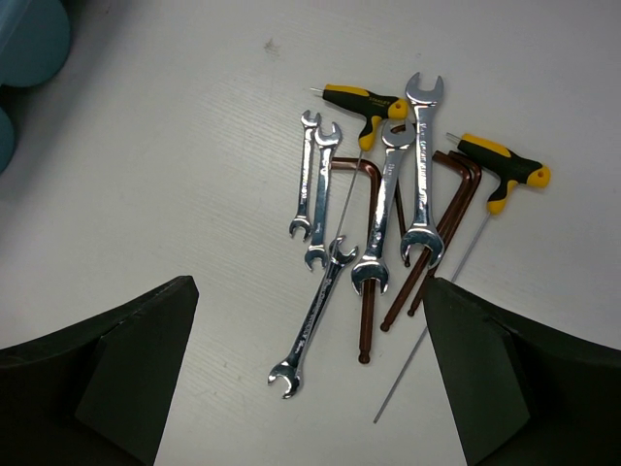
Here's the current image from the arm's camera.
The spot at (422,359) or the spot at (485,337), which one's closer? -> spot at (485,337)
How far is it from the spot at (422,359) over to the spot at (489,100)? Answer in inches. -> 9
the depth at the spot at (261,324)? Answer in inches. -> 13
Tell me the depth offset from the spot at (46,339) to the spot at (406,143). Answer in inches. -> 10
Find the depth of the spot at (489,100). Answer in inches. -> 13
